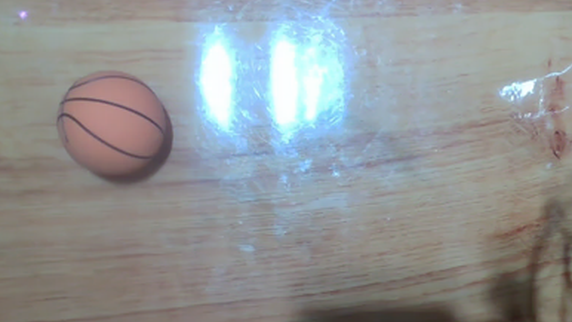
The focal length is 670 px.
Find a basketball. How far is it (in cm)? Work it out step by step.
Pixel: (113, 117)
Edge pixels: (73, 85), (149, 161)
Size in the image = sqrt((149 - 73)^2 + (161 - 85)^2) = 107 px
Actual size: about 5.8 cm
Distance = focal length * actual size / size in the image = 670 * 5.8 / 107 = 36.3 cm
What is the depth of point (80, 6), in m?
0.424
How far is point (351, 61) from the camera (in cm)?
42.5
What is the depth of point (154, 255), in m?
0.429
